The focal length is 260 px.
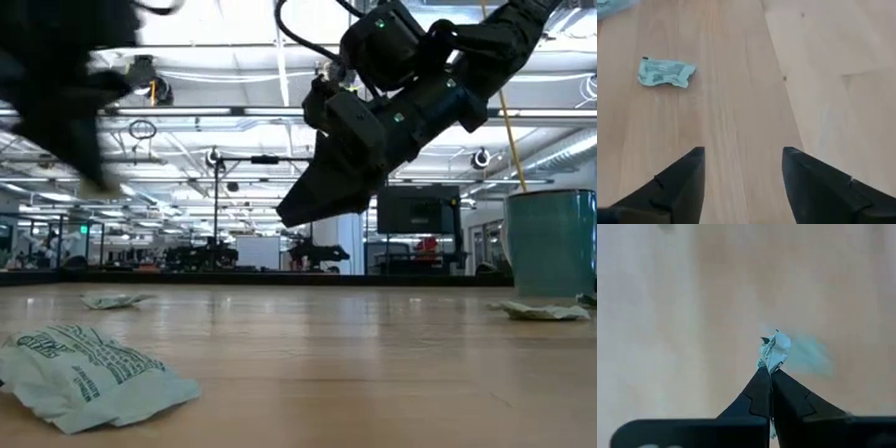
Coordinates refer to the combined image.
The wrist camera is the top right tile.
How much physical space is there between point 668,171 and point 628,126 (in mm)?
152

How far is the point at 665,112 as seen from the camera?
8.43 inches

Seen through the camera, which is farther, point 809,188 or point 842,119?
point 842,119

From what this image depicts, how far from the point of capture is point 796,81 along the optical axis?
223 millimetres

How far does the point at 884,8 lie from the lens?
0.863 feet

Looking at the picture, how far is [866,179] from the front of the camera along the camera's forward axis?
0.584 feet

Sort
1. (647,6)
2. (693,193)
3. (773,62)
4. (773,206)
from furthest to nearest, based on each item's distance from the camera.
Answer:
(647,6)
(773,62)
(773,206)
(693,193)

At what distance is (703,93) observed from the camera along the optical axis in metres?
0.222

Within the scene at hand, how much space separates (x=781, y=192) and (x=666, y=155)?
0.090 meters

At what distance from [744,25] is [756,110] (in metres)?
0.104

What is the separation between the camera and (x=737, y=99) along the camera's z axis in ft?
0.709

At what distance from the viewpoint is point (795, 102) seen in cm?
21.2

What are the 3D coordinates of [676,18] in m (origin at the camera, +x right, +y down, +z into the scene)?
(-0.079, -0.105, 0.278)

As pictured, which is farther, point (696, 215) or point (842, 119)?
point (842, 119)

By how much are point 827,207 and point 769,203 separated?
0.105 meters

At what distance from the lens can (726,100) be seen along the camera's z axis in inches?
8.52

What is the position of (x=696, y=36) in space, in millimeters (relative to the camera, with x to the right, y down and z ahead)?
(-52, -79, 261)
